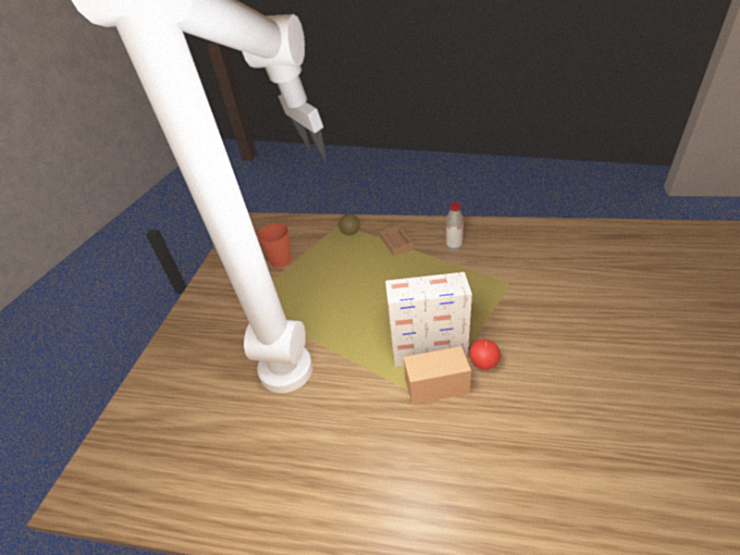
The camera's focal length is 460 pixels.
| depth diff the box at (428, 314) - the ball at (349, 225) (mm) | -457 |
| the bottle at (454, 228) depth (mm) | 1296 |
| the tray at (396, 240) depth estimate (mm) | 1412 |
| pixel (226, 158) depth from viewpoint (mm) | 704 |
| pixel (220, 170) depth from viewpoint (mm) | 693 |
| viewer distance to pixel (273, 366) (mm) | 1019 |
